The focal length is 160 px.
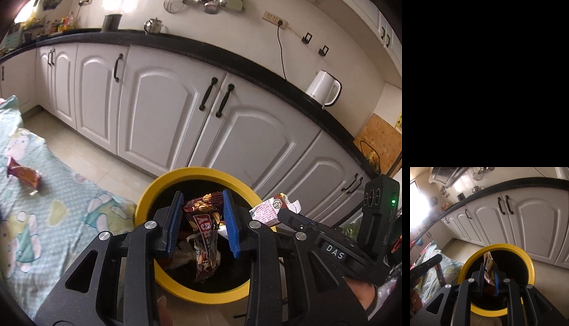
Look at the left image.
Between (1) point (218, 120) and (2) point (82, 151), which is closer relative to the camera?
(1) point (218, 120)

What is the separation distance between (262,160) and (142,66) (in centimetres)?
59.4

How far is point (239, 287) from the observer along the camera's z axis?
17.8 centimetres

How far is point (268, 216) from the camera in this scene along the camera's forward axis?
17.5cm

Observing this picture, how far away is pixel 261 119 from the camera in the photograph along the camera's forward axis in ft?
1.605

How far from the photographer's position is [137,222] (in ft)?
0.665

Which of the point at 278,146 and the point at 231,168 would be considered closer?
the point at 278,146

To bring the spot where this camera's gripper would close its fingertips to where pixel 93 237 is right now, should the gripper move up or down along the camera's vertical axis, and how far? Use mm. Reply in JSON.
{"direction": "down", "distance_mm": 50}

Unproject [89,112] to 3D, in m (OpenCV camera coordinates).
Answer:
(-0.627, -0.267, 0.672)

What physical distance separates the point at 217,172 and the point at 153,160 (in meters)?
0.474

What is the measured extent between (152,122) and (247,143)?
0.387m

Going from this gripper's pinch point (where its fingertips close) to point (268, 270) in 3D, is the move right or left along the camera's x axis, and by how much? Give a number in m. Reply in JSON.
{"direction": "right", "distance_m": 0.027}

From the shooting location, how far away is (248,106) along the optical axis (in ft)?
1.565

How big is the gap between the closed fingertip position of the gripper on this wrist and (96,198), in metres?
0.141

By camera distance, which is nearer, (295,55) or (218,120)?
(218,120)

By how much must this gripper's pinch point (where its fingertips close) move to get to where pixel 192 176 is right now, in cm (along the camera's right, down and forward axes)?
(-1.6, 0.0, 19.4)

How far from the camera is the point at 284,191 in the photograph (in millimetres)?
636

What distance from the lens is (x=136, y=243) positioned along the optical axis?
0.061 meters

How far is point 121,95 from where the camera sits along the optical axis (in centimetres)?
56.8

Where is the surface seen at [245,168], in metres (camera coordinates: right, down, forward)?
(0.185, 0.034, 0.620)

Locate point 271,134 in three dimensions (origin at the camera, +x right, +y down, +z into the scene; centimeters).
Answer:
(25.4, -9.1, 50.7)

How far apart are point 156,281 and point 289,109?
0.561m

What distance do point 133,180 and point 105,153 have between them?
0.286 m

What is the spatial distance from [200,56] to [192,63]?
0.039 m

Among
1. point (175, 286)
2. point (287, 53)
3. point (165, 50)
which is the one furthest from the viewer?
point (287, 53)

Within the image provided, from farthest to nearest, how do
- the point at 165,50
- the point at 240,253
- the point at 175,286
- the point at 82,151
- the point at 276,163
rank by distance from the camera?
the point at 82,151 > the point at 276,163 > the point at 165,50 > the point at 175,286 > the point at 240,253

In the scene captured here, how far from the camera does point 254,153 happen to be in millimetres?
570
